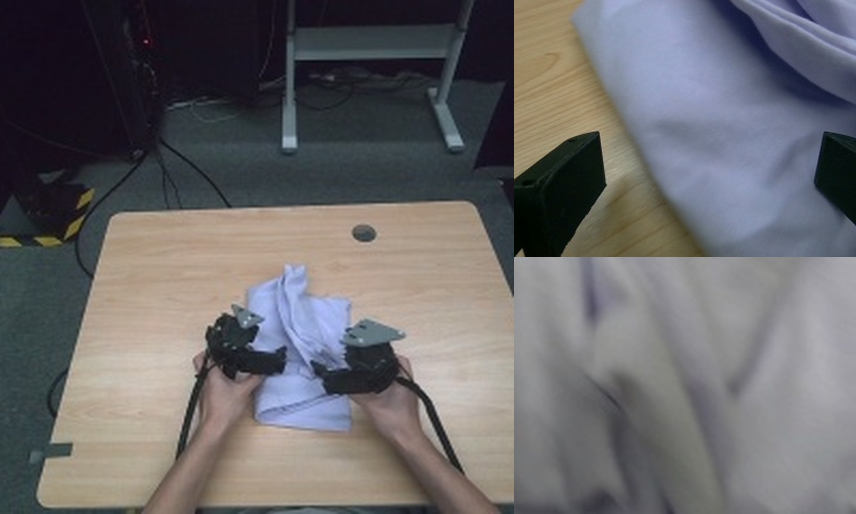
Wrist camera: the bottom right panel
| camera-nearest of pixel (748, 456) and pixel (803, 300) | pixel (748, 456) |
| true distance pixel (829, 387) to pixel (810, 496) (mm) | 31 |
| straight-line distance pixel (748, 456) to pixel (845, 468) (mm) | 24 |
| pixel (829, 387) camera distance (mm) | 148 |
| viewer distance to pixel (810, 496) (mm) | 137 |
| depth to pixel (845, 468) (mm) | 133 |
| est. distance pixel (741, 482) to pixel (845, 392) (mm) | 40 |
